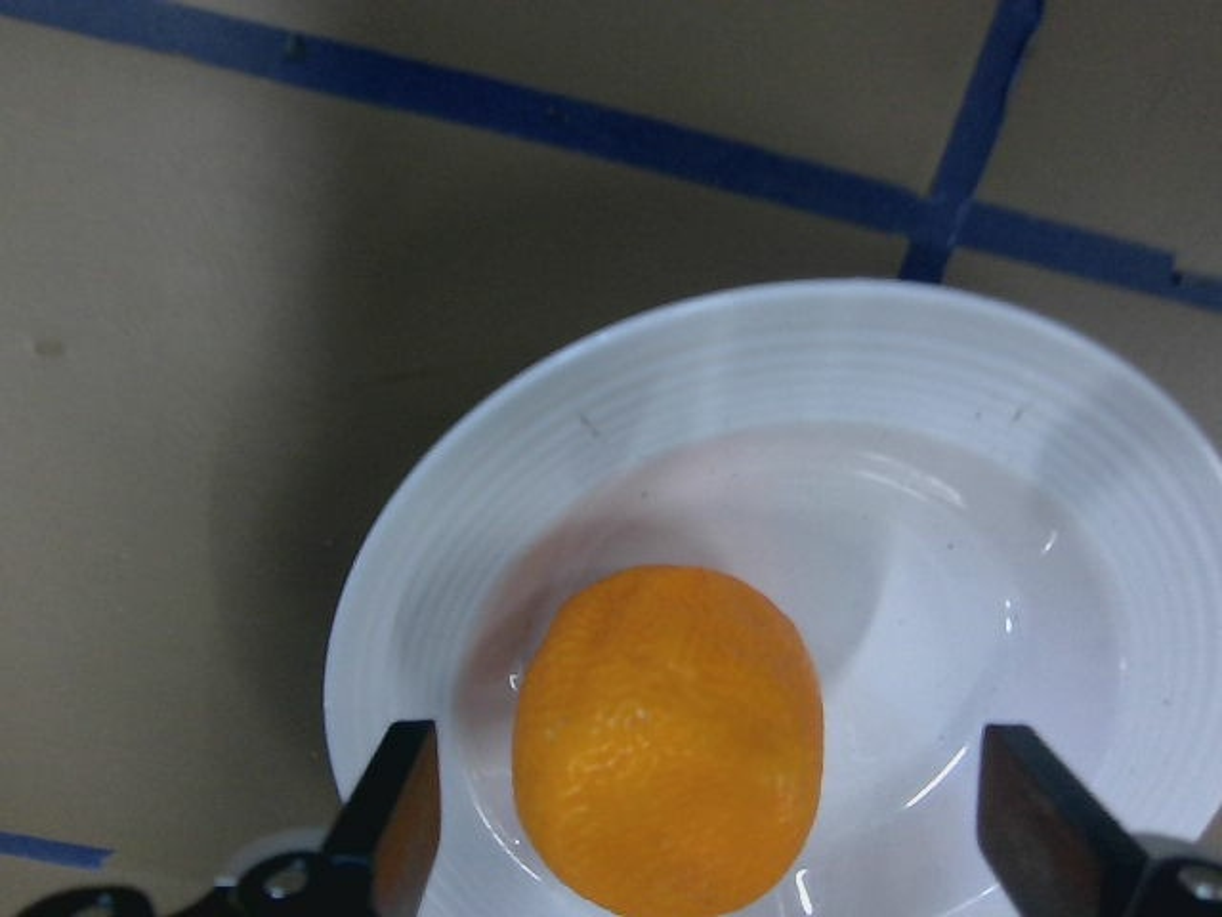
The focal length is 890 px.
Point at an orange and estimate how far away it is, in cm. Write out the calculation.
Location: (669, 730)
Endpoints: (514, 741), (821, 741)
Span in the image = 821 - 514 = 307 px
Real span ≈ 6.6 cm
Distance = focal length × real span / span in the image = 890 × 6.6 / 307 = 19.1 cm
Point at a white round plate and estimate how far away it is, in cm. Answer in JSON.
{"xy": [978, 511], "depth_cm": 20.0}
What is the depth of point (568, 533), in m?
0.196
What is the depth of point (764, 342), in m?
0.168
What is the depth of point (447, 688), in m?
0.209
